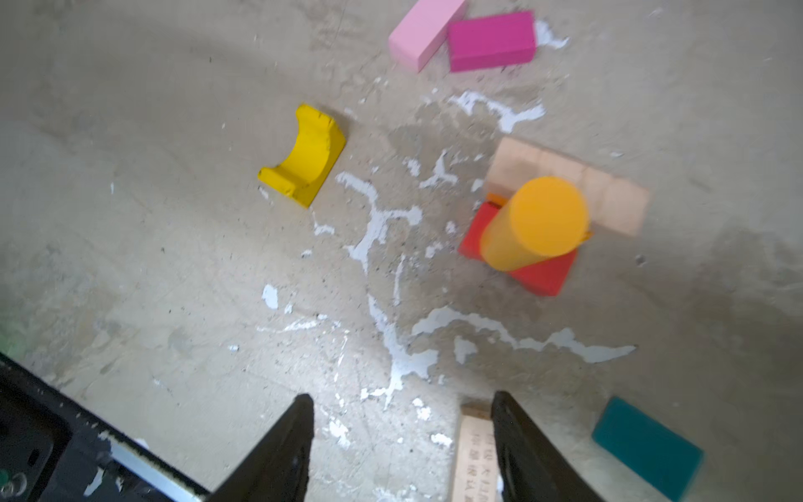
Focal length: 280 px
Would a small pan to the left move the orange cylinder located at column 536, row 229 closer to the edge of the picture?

yes

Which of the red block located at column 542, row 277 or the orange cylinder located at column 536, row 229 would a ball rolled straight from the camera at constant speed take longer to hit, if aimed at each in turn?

the red block

